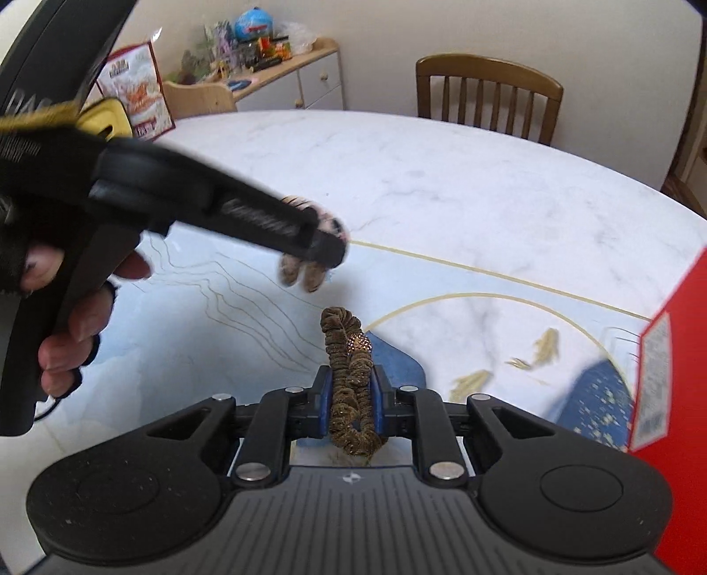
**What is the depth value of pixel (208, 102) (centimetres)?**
59.4 cm

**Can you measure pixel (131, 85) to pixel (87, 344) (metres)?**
0.669 m

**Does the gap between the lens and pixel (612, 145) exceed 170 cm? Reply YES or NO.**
NO

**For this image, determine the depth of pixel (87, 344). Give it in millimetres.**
112 mm

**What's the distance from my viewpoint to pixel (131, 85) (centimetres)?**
46.6 cm

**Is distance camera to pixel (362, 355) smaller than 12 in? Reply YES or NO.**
YES

